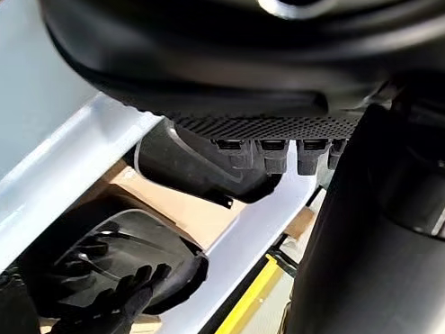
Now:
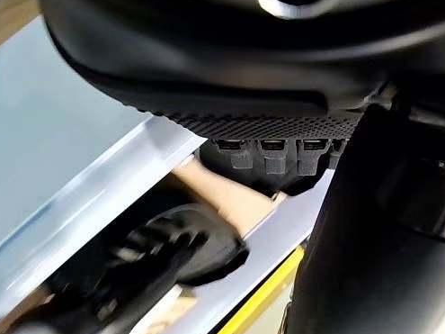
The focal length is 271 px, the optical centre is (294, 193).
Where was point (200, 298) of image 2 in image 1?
[163, 323]
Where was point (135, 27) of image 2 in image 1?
on the gripper
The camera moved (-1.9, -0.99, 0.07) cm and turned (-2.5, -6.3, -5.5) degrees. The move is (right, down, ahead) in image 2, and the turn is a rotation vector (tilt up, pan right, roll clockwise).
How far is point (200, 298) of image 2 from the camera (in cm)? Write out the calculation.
In image 1: (163, 323)
Lens distortion: small
Without the rotation = (163, 323) rotated by (2.5, 6.3, 5.5) degrees = (190, 292)
Parallax in x = 190 - 200 = -10 px
Pixels from centre = 190 - 294 = -104 px
Depth = (focal length · move right - pixels from centre · move ahead) / parallax = (271 · (-1.9) - (-104) · 0.07) / (-10) = (-514.9 - (-7.28)) / (-10) = -507.62 / (-10) = 50.8 cm
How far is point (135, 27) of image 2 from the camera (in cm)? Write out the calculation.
In image 1: it moves with the camera, so can't triangulate
Depth ≈ 4.5 cm
